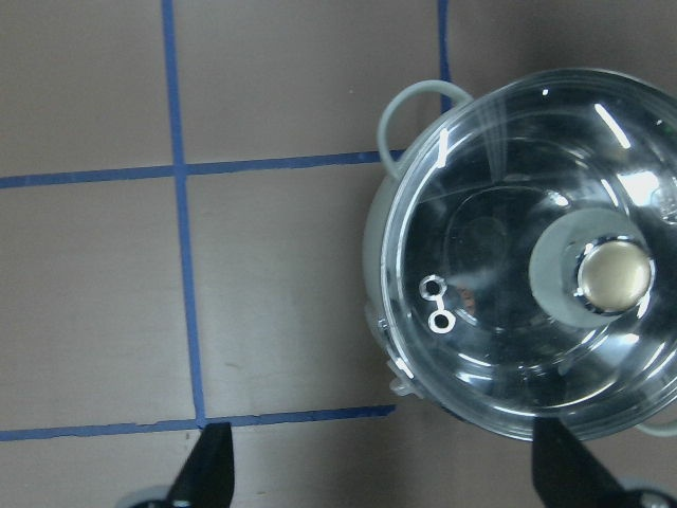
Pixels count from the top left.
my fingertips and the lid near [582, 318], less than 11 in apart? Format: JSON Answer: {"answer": true}
